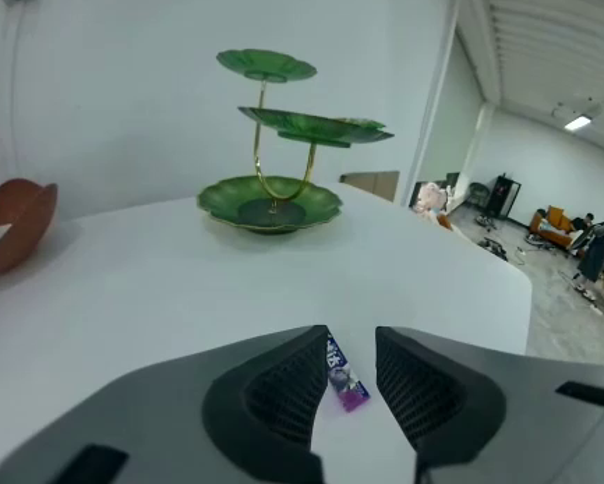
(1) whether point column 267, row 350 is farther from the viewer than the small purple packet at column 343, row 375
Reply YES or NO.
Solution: NO
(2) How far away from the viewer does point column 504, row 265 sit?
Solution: 30.4 centimeters
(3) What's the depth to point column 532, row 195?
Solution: 283.4 centimeters
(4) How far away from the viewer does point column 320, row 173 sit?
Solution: 85.0 centimeters
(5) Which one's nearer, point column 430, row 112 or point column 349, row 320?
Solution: point column 349, row 320
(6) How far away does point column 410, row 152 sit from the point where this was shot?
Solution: 128.5 centimeters
